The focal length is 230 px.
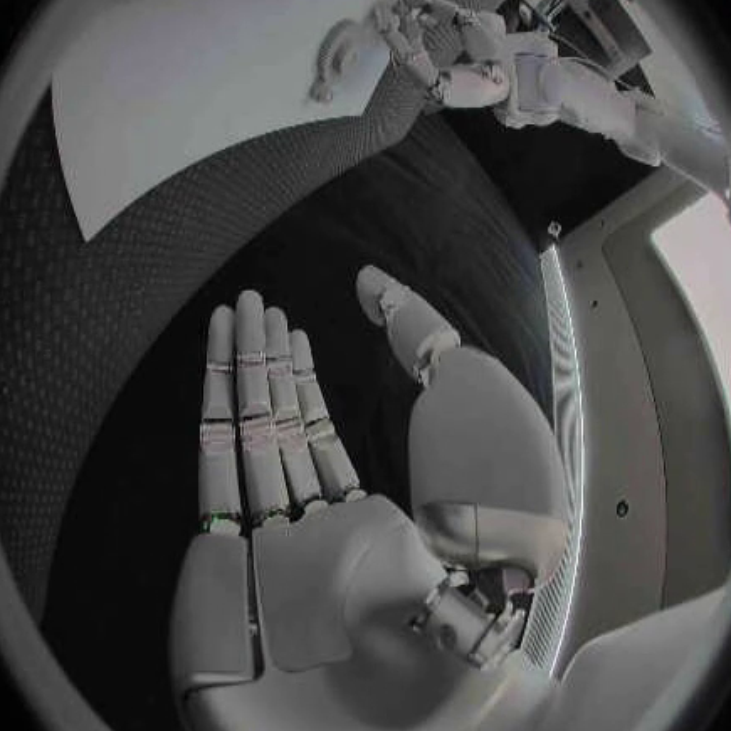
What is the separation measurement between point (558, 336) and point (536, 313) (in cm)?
39.0

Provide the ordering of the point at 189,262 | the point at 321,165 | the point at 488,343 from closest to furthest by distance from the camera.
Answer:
the point at 189,262 < the point at 321,165 < the point at 488,343

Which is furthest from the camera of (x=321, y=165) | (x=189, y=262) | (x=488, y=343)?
(x=488, y=343)

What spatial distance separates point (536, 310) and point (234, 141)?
8.229ft

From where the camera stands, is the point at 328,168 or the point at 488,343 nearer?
the point at 328,168

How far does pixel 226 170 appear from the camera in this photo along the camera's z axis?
0.16 metres

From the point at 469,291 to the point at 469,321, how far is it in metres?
0.18

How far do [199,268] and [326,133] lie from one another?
233mm

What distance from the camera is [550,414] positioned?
144.5cm

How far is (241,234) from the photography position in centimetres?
25.4

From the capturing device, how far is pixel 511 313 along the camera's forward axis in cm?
144.9

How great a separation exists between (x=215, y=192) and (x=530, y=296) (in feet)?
7.98

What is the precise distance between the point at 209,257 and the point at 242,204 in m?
0.06

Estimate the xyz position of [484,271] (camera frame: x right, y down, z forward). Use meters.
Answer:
(0.806, -0.511, 1.353)

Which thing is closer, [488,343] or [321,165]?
[321,165]

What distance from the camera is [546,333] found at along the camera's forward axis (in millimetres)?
1870

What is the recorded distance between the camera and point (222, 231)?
213 millimetres

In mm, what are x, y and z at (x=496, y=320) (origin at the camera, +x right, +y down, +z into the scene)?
(831, -232, 1280)

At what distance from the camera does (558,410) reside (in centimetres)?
149.6

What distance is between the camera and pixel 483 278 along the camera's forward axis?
1324mm

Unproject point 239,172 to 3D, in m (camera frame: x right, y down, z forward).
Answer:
(-0.126, -0.155, 0.173)

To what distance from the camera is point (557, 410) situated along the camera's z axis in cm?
151.1

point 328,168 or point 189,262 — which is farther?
point 328,168
